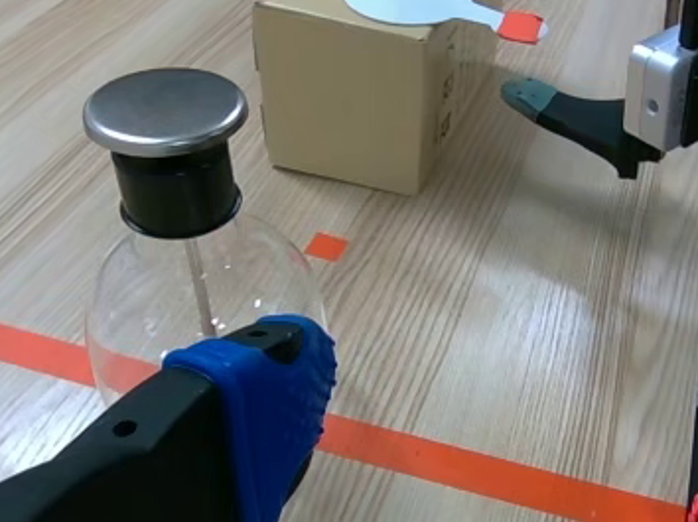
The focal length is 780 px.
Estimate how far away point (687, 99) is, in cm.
30.4
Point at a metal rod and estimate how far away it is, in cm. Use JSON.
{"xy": [192, 251], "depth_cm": 26.2}
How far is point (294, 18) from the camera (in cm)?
40.2
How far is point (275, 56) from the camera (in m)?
0.419
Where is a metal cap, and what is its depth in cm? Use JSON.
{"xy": [162, 113], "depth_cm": 23.6}
